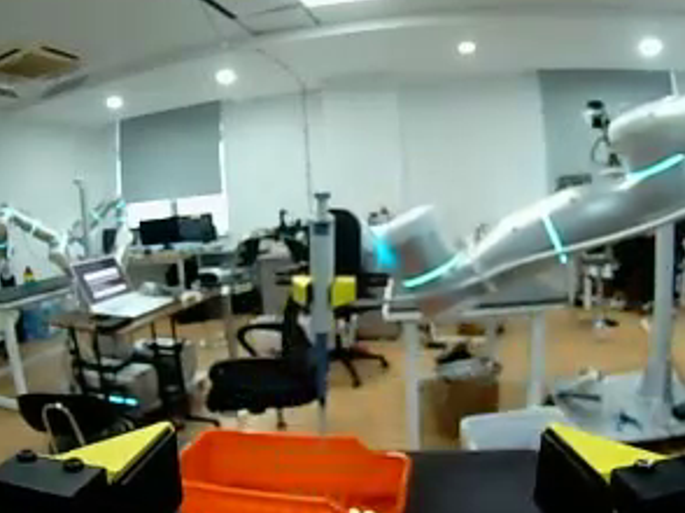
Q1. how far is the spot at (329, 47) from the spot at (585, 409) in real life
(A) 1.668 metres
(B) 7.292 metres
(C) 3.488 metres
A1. (C)

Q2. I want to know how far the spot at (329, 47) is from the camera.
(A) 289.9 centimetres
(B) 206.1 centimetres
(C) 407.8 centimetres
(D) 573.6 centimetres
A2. (C)

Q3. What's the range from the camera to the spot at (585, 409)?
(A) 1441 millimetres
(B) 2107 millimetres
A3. (B)

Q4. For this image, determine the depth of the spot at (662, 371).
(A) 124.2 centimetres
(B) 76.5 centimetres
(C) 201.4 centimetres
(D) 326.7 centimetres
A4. (C)

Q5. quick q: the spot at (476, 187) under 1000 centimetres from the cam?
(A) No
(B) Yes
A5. (B)

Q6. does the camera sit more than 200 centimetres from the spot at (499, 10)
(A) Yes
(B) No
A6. (A)

